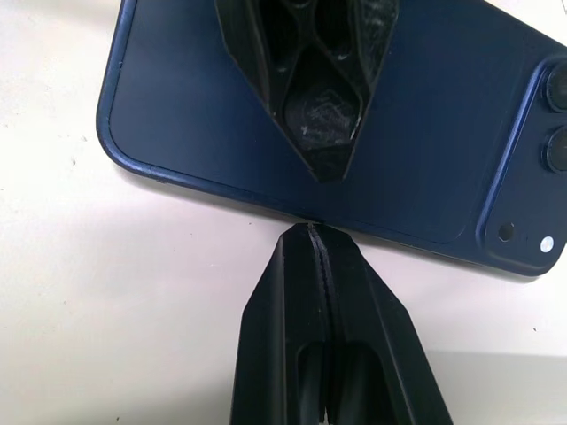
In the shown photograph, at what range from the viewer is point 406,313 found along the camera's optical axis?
0.063 m

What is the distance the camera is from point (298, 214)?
3.81 inches

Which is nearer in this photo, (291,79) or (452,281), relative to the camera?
(291,79)

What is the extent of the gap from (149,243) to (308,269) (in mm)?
50

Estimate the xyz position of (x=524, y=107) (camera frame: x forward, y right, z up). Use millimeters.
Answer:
(113, 81, 34)

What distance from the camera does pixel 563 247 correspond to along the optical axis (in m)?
0.127

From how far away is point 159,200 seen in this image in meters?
0.097

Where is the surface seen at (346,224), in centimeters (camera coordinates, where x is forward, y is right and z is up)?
(9.8, 1.9, -0.3)

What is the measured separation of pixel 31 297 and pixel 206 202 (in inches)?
2.08

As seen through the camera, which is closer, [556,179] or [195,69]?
[195,69]

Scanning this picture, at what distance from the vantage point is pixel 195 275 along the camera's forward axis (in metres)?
0.099

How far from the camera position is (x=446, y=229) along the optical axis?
0.362 feet

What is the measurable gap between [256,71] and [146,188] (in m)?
0.050

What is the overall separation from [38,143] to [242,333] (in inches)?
2.91

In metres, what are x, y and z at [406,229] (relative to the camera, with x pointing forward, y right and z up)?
(0.105, 0.038, -0.005)

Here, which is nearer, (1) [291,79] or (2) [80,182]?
(1) [291,79]

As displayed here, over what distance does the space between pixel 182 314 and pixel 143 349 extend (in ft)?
0.048

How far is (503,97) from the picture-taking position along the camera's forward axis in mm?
111

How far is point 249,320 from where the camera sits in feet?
0.206

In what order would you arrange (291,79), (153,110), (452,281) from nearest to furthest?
(291,79), (153,110), (452,281)

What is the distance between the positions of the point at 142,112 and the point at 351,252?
6.0 centimetres

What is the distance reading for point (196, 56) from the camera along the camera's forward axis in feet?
0.282

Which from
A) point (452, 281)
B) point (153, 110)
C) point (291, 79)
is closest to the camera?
point (291, 79)
